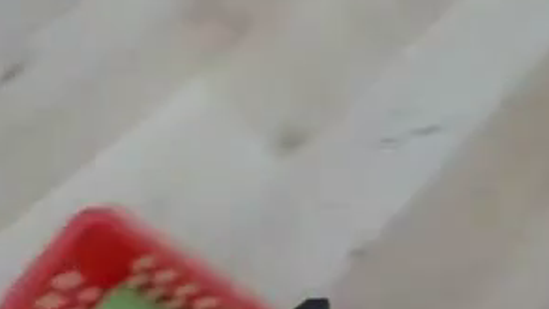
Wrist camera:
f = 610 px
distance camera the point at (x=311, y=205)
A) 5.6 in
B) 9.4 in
B
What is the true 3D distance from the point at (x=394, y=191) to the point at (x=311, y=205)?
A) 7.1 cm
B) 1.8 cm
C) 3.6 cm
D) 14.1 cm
C
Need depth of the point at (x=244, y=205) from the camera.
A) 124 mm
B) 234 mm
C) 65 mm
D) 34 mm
B
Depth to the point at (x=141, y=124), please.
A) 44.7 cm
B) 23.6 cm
B
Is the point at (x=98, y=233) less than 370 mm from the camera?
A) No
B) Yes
B
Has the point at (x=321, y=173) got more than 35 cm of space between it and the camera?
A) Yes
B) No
B
